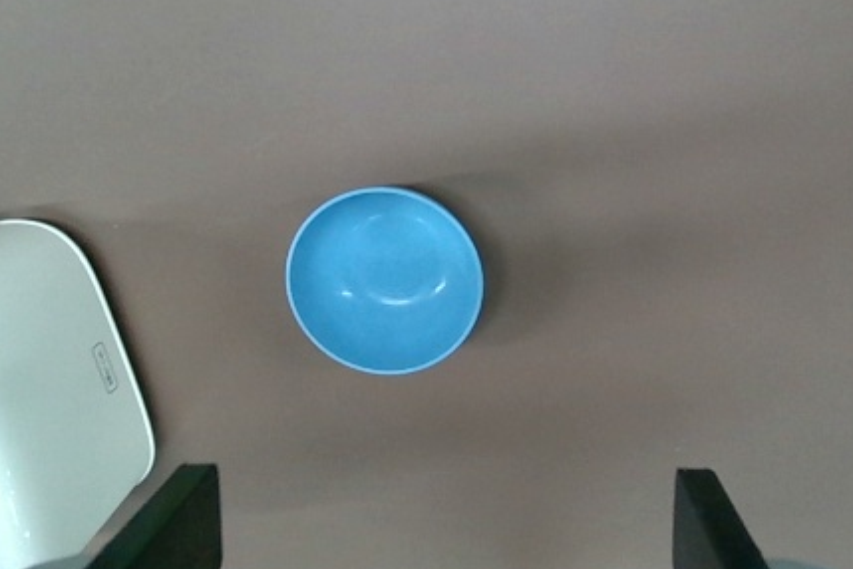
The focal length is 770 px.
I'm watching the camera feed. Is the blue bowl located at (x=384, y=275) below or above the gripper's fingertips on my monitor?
above

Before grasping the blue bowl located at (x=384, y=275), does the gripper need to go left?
yes

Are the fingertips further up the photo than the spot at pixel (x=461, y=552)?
yes

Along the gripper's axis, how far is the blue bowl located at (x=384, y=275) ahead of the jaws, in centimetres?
40

